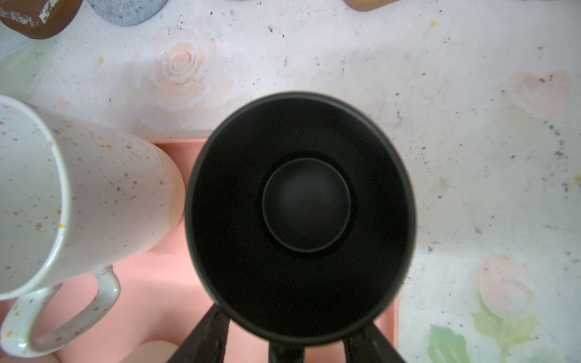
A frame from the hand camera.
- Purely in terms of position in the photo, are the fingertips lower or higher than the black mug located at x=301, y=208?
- lower
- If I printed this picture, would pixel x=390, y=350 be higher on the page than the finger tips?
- no
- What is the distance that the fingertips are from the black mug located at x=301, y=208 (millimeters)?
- 77 mm
